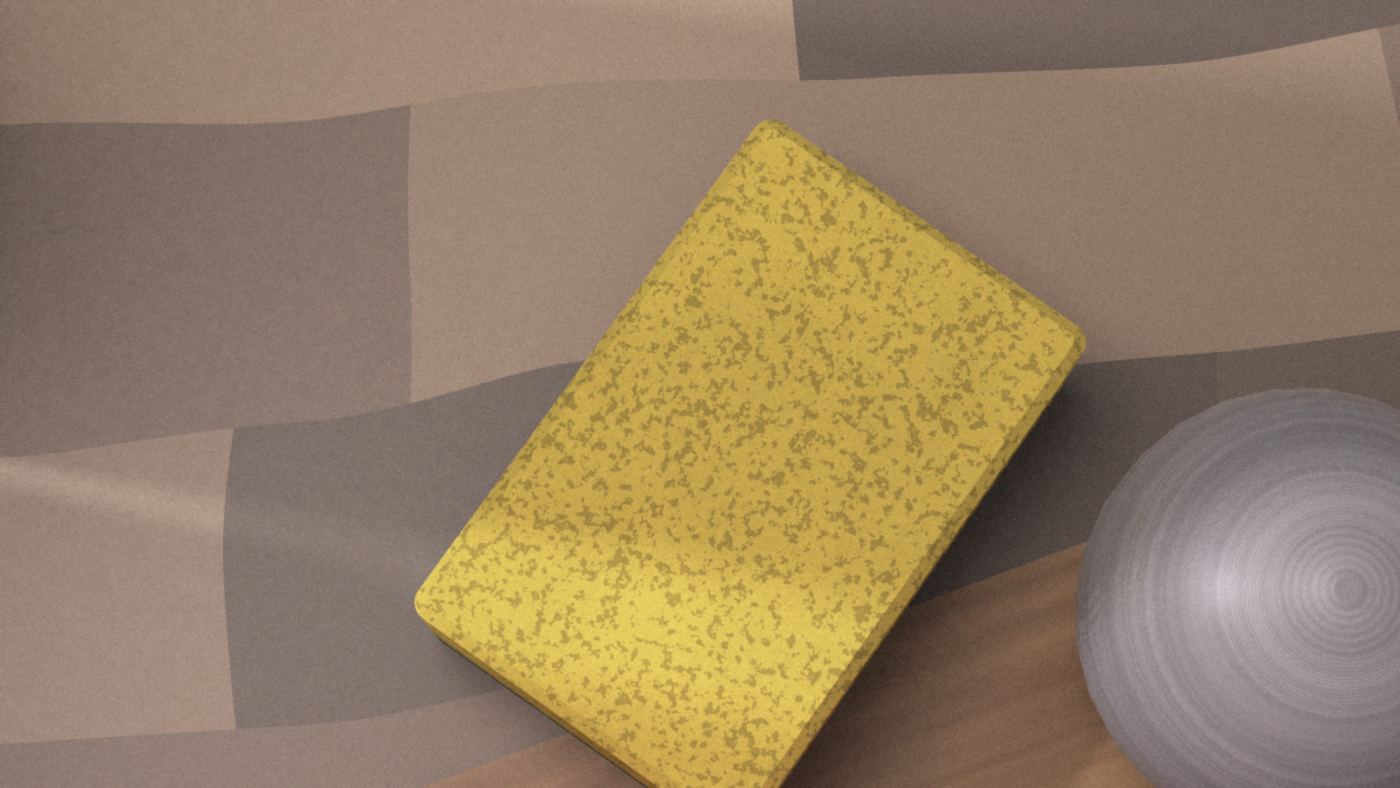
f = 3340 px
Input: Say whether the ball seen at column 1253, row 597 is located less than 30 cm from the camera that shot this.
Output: No
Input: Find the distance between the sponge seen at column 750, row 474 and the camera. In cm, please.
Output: 51.7 cm
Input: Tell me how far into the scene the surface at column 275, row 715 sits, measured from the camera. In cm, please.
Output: 55.0 cm
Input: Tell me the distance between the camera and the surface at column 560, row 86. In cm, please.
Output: 56.8 cm
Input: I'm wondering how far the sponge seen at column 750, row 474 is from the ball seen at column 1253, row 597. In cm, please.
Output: 8.1 cm
